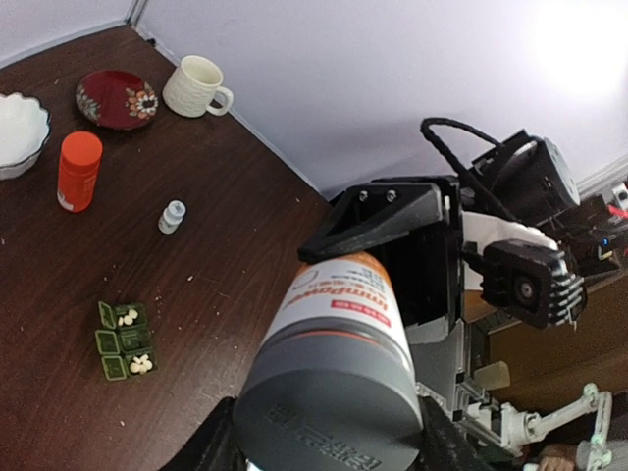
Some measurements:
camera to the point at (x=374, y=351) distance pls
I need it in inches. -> ~3.0 in
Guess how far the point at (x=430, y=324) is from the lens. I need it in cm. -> ~18.7 cm
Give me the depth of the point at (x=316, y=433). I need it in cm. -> ~7.0 cm
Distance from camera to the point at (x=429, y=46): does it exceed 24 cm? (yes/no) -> yes
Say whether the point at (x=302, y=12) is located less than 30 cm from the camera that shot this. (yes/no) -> no
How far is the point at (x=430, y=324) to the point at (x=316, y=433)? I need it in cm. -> ~13.4 cm
